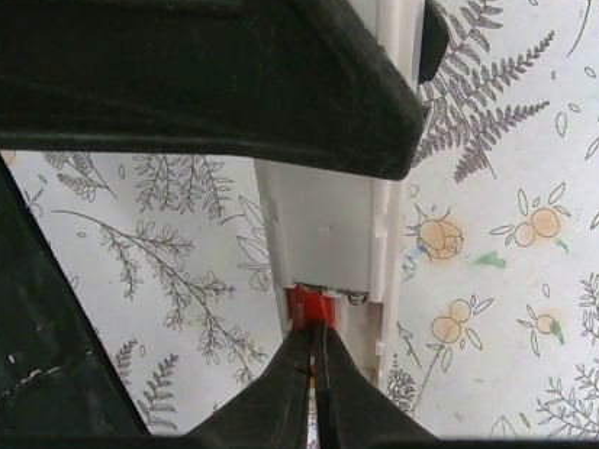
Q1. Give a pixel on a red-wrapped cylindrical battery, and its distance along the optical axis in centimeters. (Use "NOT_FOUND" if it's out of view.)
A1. column 314, row 306, 13.4 cm

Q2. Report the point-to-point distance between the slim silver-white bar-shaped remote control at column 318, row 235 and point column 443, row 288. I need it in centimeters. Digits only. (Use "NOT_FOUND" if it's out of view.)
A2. 13.9

